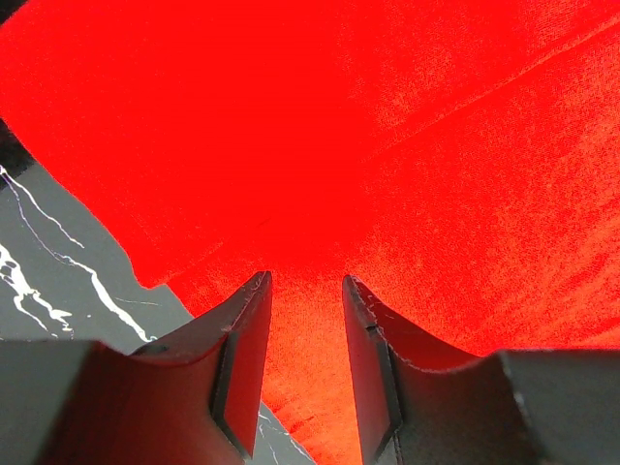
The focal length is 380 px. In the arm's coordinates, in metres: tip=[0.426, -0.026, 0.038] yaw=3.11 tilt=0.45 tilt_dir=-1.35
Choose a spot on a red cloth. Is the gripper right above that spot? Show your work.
Red cloth: at (422, 147)
Spot straight below the gripper: (313, 255)
Gap right in the image ≈ 0.041 m
Gap up in the image ≈ 0.050 m
Image right, in the arm's axes = (cos(yaw), sin(yaw)) = (cos(3.11), sin(3.11)) = (-1.000, 0.032)
Image up, in the arm's axes = (-sin(yaw), cos(yaw)) = (-0.032, -1.000)
Move = gap right * image right + gap up * image up = 0.041 * (-1.000, 0.032) + 0.050 * (-0.032, -1.000) = (-0.043, -0.049) m
Goal = tip + move = (0.426, -0.026) + (-0.043, -0.049) = (0.383, -0.075) m
Length of the move = sqrt((-0.043)^2 + (-0.049)^2) = 0.065 m
Lined up (within 0.02 m)? 0.065 >= 0.02, so no
